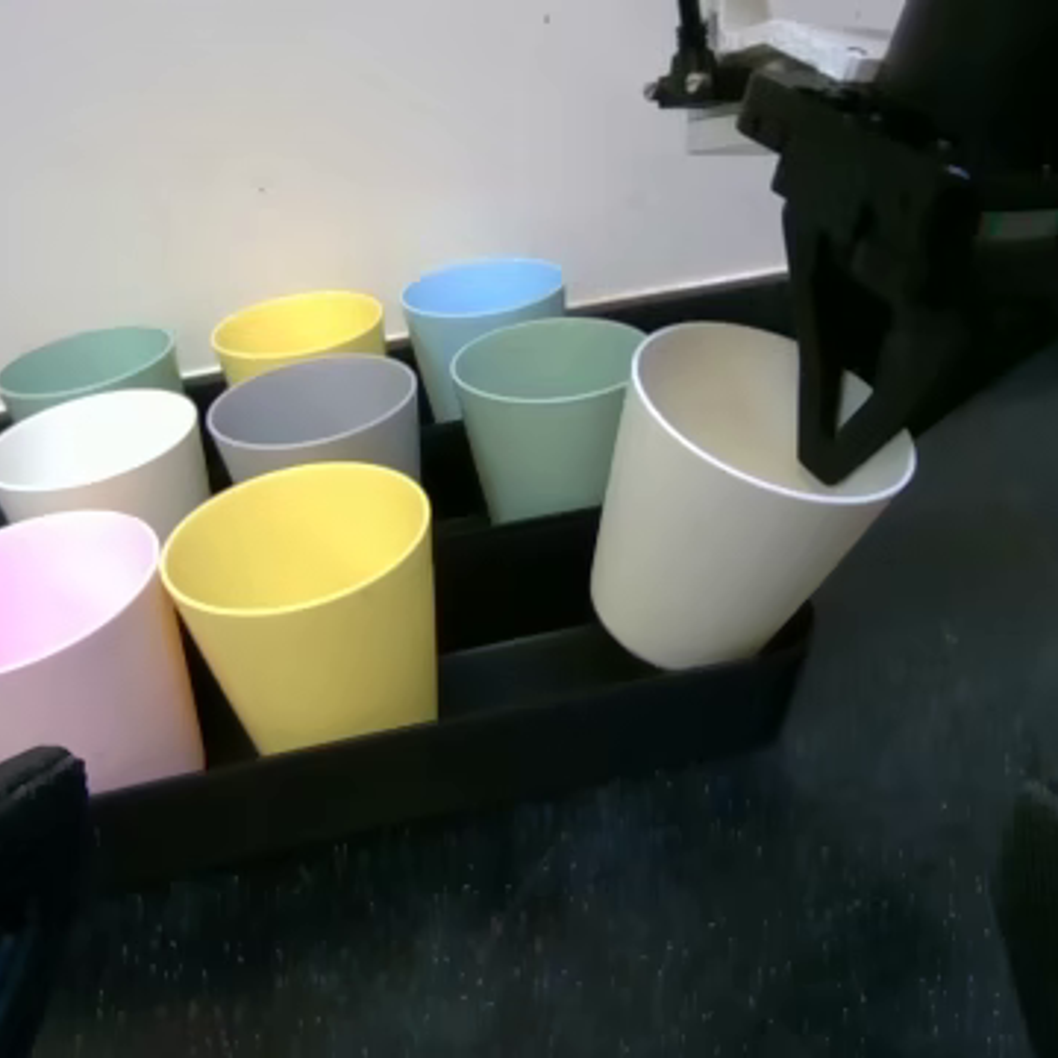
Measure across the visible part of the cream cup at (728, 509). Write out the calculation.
Real span ≈ 6.9 cm
Opposite edges: (621, 424), (821, 583)
Apparent span = √((821 − 621)² + (583 − 424)²) = 256 px
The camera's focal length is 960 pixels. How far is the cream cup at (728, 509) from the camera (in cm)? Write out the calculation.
Distance = focal length × real span ÷ apparent span = 960 × 6.9 ÷ 256 = 25.9 cm
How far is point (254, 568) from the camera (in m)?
0.314
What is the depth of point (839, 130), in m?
0.199
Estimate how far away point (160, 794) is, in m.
0.267
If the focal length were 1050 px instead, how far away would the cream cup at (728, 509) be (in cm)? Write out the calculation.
Distance = focal length × real span ÷ apparent span = 1050 × 6.9 ÷ 256 = 28.3 cm
